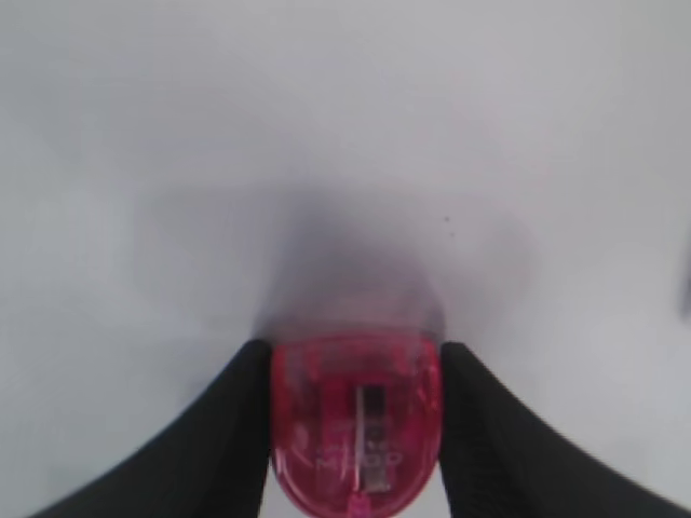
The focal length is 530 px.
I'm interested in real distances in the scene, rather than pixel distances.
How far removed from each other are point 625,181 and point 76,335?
123 mm

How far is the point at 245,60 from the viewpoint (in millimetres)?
103

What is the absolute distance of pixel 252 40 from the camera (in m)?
0.10

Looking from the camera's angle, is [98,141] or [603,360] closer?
[98,141]

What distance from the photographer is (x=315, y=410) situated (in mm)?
101

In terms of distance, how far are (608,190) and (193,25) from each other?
0.09 metres

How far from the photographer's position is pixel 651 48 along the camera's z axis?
0.11 meters

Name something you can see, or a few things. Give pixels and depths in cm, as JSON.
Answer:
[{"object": "pink translucent pencil sharpener", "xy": [356, 423], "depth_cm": 10.1}]

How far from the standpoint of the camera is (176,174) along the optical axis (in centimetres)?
10.7

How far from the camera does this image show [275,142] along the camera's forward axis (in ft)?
0.35

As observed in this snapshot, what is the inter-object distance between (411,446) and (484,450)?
0.02 metres

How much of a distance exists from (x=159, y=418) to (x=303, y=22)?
91mm

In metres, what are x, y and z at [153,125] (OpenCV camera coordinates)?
(-0.038, -0.023, 0.104)

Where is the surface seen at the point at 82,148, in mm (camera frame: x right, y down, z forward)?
(-51, -18, 104)

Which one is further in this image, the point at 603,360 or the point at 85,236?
the point at 603,360

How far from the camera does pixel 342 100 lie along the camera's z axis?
4.20 inches

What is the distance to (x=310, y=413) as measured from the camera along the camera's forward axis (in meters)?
0.10
